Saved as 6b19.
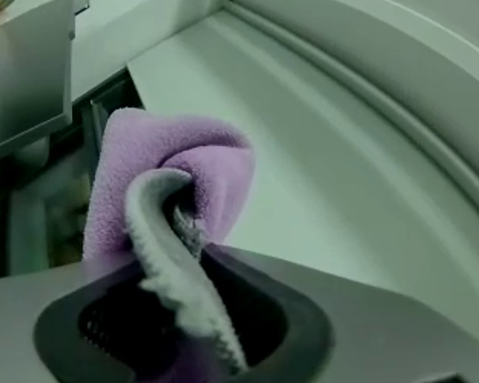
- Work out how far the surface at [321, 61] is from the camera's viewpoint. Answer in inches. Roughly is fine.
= 26
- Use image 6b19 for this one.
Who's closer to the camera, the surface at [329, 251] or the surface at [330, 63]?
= surface at [329, 251]
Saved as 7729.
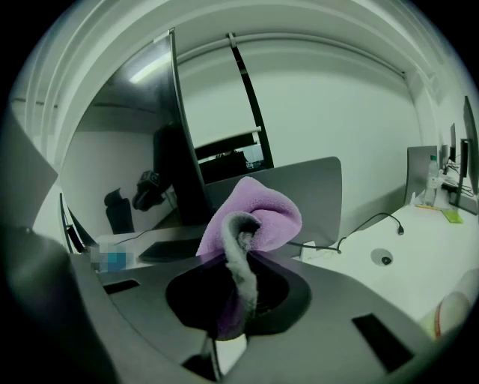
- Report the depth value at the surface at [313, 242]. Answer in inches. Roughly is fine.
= 10
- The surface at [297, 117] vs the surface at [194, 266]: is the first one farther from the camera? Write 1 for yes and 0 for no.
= 1
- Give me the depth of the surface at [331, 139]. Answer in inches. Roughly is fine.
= 17
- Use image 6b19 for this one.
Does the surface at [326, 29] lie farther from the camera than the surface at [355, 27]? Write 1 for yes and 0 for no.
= 1
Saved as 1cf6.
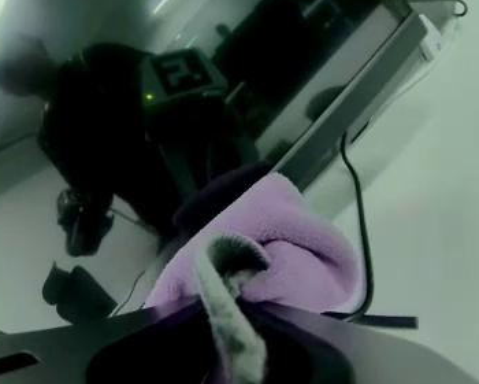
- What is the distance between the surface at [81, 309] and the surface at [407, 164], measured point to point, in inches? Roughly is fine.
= 63
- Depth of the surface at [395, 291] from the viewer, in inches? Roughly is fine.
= 5
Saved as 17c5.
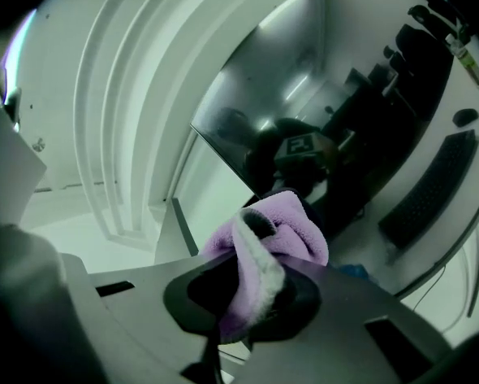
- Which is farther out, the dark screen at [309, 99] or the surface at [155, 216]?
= surface at [155, 216]
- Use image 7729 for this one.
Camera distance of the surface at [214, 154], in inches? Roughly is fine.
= 20
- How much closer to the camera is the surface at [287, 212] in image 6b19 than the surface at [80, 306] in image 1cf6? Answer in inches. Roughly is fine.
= 17
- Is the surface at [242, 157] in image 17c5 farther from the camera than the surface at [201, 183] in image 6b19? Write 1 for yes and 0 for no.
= 1
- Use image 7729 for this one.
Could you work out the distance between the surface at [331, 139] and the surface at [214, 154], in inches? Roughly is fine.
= 23
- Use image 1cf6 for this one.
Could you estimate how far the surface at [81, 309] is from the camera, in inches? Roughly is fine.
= 39
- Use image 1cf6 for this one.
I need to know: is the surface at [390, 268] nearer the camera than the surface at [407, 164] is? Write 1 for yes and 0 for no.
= 1
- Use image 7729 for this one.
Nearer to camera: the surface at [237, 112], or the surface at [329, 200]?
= surface at [329, 200]
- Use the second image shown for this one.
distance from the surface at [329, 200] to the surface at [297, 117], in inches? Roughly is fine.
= 16
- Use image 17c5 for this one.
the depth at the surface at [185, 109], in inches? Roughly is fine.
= 25
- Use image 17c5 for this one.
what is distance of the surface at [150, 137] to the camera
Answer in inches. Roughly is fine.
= 31
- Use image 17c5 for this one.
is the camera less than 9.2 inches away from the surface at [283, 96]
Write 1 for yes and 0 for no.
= 1
